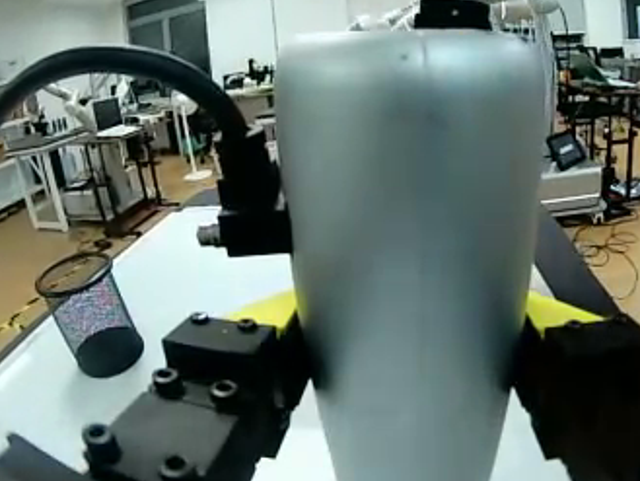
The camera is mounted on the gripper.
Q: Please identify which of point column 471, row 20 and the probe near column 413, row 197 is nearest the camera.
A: The probe near column 413, row 197.
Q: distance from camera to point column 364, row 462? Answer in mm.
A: 103 mm.
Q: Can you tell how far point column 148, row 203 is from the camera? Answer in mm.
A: 3455 mm.
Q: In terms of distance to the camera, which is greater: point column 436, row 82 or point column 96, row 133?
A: Point column 96, row 133.
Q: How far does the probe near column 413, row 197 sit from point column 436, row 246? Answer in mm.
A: 10 mm.
